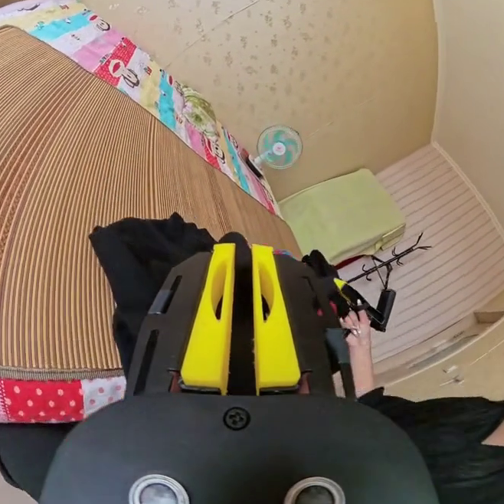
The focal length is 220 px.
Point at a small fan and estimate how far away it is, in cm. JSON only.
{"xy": [278, 147], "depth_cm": 170.2}
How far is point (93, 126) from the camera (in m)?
0.455
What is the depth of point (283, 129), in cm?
157.2
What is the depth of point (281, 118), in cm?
172.9
